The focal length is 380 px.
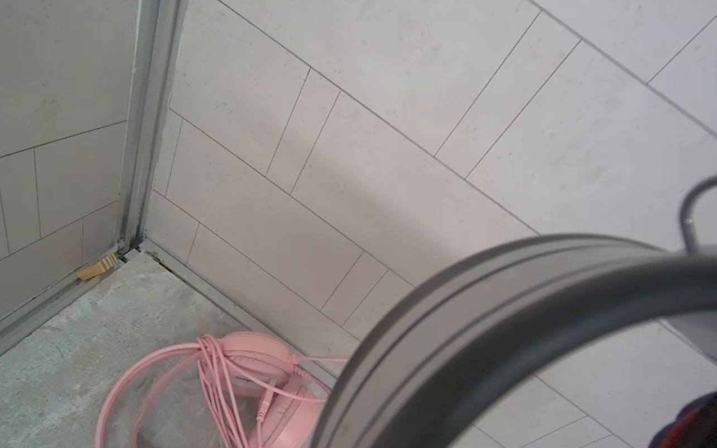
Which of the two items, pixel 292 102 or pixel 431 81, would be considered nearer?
pixel 431 81

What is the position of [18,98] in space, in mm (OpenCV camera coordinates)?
(-297, -103, 304)

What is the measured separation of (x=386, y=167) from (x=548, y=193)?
6.09 inches

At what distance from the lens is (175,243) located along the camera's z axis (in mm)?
551

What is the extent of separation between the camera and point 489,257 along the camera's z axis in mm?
78

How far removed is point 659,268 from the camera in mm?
61

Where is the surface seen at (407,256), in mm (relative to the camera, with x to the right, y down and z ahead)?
(55, 39, 456)

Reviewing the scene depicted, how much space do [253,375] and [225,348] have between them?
44mm

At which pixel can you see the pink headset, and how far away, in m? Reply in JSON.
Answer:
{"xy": [277, 408], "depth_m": 0.367}

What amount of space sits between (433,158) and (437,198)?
4.1 cm

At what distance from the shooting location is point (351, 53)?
380 millimetres

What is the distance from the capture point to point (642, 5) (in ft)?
1.04

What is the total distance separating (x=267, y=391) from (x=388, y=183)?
0.815 feet

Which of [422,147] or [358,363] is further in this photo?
[422,147]

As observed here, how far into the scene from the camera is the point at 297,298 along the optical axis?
530 mm

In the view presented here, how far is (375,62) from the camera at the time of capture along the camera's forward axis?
0.38 metres

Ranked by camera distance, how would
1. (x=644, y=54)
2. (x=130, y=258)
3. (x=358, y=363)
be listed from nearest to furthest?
(x=358, y=363)
(x=644, y=54)
(x=130, y=258)

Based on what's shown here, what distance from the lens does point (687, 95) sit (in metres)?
0.33
